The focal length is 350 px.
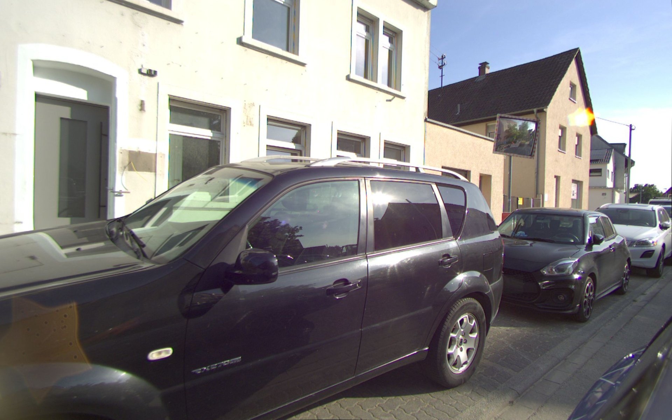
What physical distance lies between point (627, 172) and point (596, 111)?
2133cm

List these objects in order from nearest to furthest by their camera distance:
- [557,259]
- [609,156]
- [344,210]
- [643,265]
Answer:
1. [344,210]
2. [557,259]
3. [643,265]
4. [609,156]

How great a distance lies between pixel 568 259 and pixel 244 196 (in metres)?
4.41

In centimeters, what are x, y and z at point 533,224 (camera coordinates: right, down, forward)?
(386, 35, 663)

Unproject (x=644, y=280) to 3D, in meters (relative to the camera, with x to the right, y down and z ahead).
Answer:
(6.55, 1.50, 7.28)

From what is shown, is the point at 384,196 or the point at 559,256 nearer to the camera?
the point at 384,196

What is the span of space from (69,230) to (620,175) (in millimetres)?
47749

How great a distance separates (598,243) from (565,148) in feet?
55.5

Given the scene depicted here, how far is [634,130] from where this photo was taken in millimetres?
35757

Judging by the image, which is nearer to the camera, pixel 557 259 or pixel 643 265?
pixel 557 259

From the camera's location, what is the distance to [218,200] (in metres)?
1.95

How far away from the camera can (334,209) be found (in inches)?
82.9

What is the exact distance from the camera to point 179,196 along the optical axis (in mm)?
2260

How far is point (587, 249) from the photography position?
4.70m

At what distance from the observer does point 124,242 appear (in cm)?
193

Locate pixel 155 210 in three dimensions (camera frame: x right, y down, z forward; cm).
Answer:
(-136, 4, 269)

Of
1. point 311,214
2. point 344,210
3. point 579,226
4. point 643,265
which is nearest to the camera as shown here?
point 311,214

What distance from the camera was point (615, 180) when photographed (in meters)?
35.4

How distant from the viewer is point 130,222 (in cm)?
229

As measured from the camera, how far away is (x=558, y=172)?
1834cm

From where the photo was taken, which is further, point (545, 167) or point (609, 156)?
point (609, 156)

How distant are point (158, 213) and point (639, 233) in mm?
9856

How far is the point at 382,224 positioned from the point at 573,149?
72.9 ft
